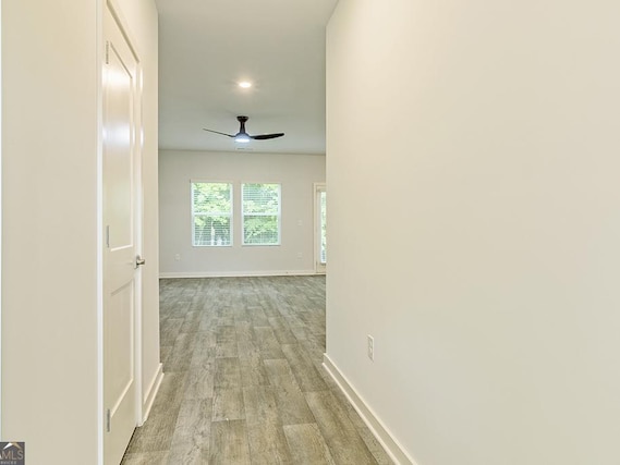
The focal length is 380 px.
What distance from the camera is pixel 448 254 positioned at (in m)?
1.39

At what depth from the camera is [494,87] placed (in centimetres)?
114

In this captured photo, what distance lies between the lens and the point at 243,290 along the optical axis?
6482mm

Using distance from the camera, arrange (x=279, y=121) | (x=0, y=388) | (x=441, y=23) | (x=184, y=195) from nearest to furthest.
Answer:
(x=0, y=388) → (x=441, y=23) → (x=279, y=121) → (x=184, y=195)

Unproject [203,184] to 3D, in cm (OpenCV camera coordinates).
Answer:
(-225, -101, 797)

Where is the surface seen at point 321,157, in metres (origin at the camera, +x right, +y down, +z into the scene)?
(0.26, -1.67, 8.44)

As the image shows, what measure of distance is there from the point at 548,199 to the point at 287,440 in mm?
1696

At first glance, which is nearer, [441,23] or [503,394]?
[503,394]

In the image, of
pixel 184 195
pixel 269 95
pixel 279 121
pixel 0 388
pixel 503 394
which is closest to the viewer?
pixel 0 388

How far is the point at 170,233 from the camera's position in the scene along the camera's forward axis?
25.7 ft

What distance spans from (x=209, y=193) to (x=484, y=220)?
7359mm

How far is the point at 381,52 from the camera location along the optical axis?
1.98m

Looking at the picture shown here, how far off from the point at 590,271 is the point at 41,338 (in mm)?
1345

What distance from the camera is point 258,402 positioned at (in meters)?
2.39

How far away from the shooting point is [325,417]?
7.24ft

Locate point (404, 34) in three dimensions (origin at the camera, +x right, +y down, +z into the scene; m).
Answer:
(0.43, -0.89, 1.72)

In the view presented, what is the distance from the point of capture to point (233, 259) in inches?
320

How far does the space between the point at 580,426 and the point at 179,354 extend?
300cm

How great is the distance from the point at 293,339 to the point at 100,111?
9.30ft

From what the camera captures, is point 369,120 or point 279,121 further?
point 279,121

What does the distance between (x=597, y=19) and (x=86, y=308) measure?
1.66 meters

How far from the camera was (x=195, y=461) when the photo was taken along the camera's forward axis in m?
1.78

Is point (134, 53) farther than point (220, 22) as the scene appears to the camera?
No
